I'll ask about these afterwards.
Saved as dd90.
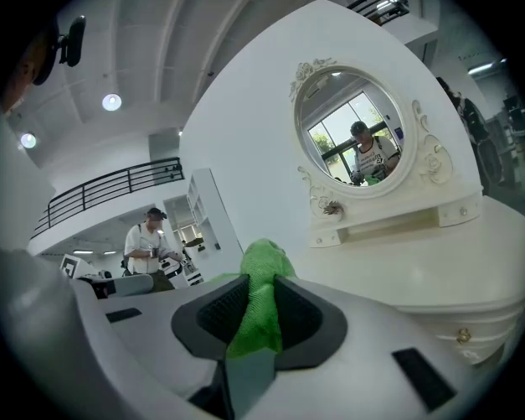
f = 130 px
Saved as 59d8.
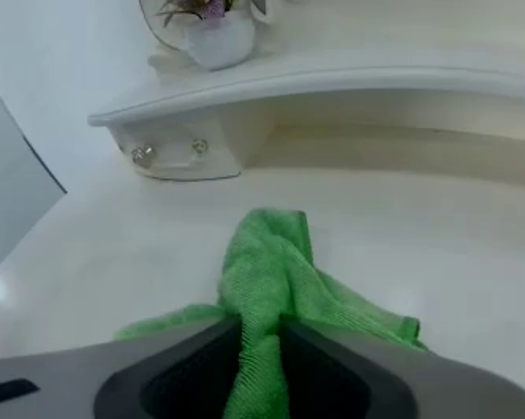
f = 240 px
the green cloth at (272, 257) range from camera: 0.4 ft.
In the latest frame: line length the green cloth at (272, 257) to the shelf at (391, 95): 0.6 ft.
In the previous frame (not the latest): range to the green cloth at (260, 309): 0.3 ft.
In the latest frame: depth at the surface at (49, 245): 0.7 ft.
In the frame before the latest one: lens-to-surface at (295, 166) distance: 2.3 ft.
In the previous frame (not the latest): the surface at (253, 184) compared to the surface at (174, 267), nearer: The surface at (253, 184).
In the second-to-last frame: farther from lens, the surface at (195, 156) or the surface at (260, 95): The surface at (195, 156).
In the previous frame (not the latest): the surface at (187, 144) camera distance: 7.7 ft.
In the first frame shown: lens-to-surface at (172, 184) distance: 9.9 ft.
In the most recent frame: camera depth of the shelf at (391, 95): 0.7 ft.
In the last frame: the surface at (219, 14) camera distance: 0.5 ft.
